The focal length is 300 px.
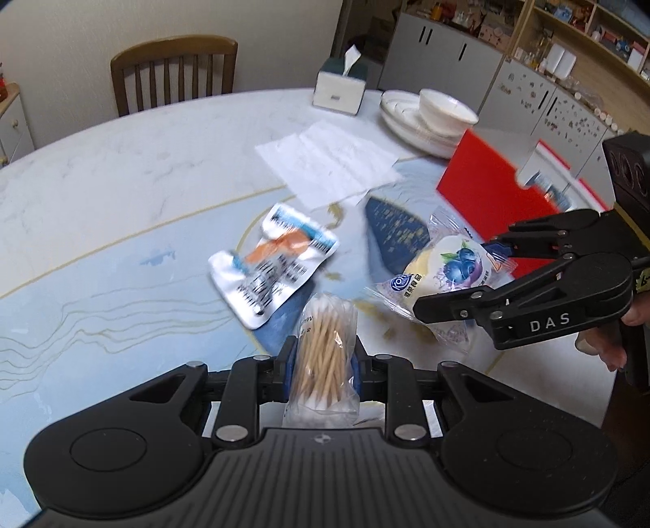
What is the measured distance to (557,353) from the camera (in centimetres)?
27.9

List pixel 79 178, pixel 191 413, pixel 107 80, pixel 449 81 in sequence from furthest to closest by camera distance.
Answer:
pixel 449 81, pixel 107 80, pixel 79 178, pixel 191 413

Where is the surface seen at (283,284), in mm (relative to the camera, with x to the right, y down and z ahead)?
(-33, 12, 261)

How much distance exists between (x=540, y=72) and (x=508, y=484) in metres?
2.293

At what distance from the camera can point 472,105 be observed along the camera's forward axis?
1.763 metres

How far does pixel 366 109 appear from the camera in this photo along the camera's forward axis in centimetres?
55.5

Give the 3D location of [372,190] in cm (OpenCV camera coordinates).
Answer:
(6.5, -10.4, 38.0)

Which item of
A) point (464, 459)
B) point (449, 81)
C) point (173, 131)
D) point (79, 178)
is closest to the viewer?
point (464, 459)

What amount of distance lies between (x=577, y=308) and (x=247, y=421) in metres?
0.143

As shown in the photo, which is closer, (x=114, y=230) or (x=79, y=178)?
(x=114, y=230)

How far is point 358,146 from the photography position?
1.439 feet

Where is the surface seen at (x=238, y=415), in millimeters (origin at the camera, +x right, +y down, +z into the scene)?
(-20, 35, 67)

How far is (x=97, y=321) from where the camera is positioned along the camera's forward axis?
20.7cm

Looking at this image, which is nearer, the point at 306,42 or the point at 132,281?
the point at 132,281

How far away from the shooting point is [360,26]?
2.235 meters

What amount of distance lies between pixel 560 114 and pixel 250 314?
6.895 feet

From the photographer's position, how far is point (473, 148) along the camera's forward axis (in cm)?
33.4

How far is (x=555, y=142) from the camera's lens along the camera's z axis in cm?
137.3

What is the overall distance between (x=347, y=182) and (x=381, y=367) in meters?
0.306

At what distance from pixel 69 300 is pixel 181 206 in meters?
0.157

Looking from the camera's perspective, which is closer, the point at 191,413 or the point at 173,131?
the point at 191,413

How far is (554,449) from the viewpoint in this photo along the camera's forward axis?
0.043m

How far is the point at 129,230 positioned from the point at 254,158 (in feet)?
0.612
